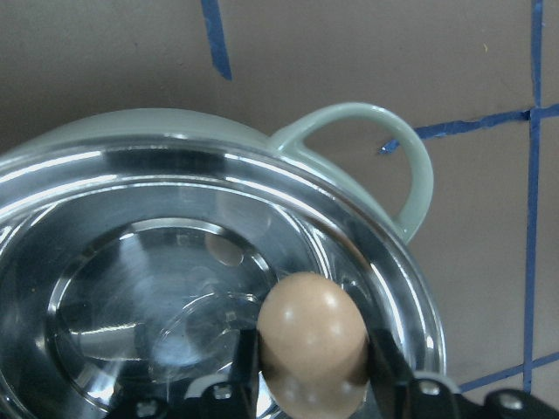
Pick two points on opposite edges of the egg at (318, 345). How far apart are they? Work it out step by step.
Real size ~ 4.0 cm
Edge pixels: (259, 345), (367, 345)
Size in pixels = 367 - 259 = 108 px
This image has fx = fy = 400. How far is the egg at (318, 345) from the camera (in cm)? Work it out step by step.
Depth = focal length * real size / size in pixels = 400 * 4.0 / 108 = 14.8 cm
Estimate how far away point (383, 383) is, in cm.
13.2
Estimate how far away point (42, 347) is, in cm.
24.5
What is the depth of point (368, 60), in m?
0.266
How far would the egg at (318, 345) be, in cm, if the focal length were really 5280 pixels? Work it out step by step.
Depth = focal length * real size / size in pixels = 5280 * 4.0 / 108 = 195.6 cm
